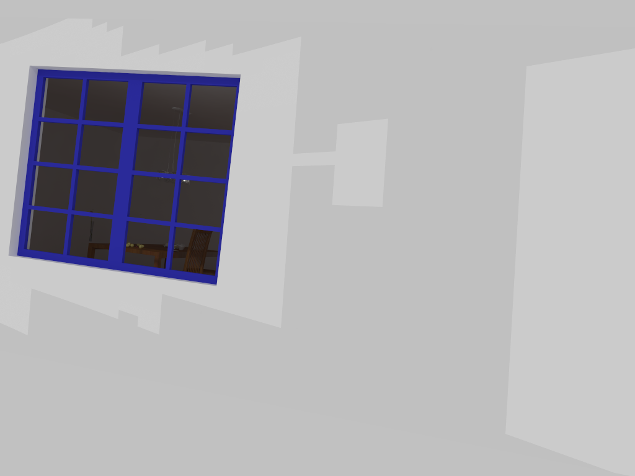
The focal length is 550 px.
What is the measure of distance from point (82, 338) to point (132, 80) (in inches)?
74.4

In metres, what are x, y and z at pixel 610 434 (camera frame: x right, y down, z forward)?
(1.64, 1.10, 3.09)

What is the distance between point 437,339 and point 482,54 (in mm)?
1738

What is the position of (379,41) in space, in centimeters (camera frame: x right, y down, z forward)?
(39, -123, 346)

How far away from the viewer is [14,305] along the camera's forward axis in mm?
4092

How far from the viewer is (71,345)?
3.96 metres

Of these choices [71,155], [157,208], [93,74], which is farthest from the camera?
[157,208]

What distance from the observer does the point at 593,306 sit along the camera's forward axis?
3.12 m

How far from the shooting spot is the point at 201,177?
3.83 metres

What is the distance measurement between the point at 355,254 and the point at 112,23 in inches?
95.0

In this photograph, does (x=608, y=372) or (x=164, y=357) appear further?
(x=164, y=357)

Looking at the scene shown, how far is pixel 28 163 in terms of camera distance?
419 cm

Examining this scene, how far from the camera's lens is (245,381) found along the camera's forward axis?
3628 millimetres

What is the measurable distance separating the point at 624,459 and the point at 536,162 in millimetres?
1736

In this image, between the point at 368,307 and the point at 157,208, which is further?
the point at 157,208

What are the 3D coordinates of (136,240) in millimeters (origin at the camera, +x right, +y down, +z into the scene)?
(-3191, 38, 9708)

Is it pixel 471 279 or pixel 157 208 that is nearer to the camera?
pixel 471 279

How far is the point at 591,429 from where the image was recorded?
311 centimetres

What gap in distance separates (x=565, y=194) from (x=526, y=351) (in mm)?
933

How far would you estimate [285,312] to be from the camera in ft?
11.7

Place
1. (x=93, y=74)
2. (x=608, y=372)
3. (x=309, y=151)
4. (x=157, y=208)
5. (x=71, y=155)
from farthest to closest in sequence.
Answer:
1. (x=157, y=208)
2. (x=71, y=155)
3. (x=93, y=74)
4. (x=309, y=151)
5. (x=608, y=372)

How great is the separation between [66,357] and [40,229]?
4.78 meters

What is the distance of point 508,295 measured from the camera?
324 centimetres
